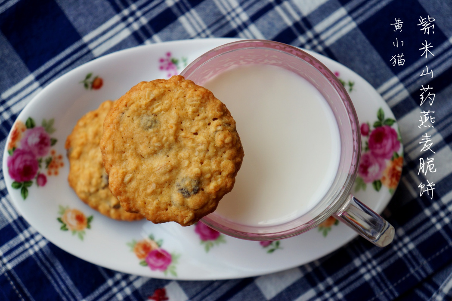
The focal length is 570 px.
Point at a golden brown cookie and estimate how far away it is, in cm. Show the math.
Location: (171, 150)
Edge pixels: (152, 81), (190, 223)
Size in pixels = √((190 - 152)² + (223 - 81)²) = 147 px
Real size ≈ 6.2 cm
Distance from the camera = focal length · real size / size in pixels = 570 · 6.2 / 147 = 24.0 cm
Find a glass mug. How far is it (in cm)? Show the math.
Location: (347, 133)
Edge pixels: (249, 39), (378, 245)
Size in pixels = √((378 - 249)² + (245 - 39)²) = 243 px
Real size ≈ 11.3 cm
Distance from the camera = focal length · real size / size in pixels = 570 · 11.3 / 243 = 26.5 cm
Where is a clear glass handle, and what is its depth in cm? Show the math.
Location: (365, 222)
Edge pixels: (342, 206), (391, 241)
Size in pixels = √((391 - 342)² + (241 - 206)²) = 60 px
Real size ≈ 2.7 cm
Distance from the camera = focal length · real size / size in pixels = 570 · 2.7 / 60 = 25.6 cm
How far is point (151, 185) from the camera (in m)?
0.238
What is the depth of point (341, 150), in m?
0.270
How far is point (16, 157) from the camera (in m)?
0.284
